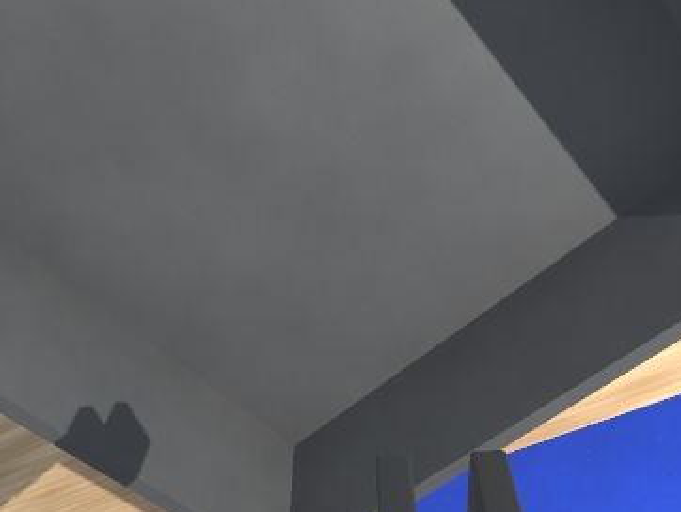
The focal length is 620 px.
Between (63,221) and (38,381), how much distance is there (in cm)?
6.9

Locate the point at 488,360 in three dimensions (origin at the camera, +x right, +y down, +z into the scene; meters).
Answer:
(0.065, 0.046, 0.266)

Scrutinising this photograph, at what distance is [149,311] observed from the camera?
290 mm

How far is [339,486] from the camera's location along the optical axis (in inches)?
11.13

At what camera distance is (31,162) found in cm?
25.4

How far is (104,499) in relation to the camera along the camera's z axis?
14.09 inches

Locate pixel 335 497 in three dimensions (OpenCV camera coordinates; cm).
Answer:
(-0.2, 11.0, 27.9)

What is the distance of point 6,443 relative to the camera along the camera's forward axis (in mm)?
335

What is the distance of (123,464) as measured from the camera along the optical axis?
0.796 feet

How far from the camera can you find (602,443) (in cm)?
64.8

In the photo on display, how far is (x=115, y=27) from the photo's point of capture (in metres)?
0.23

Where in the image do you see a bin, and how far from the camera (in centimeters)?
[285, 128], 24.7 centimeters
